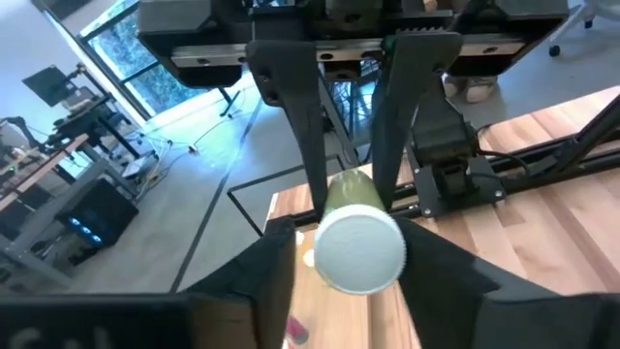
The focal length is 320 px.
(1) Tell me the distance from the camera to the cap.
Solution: 9 centimetres
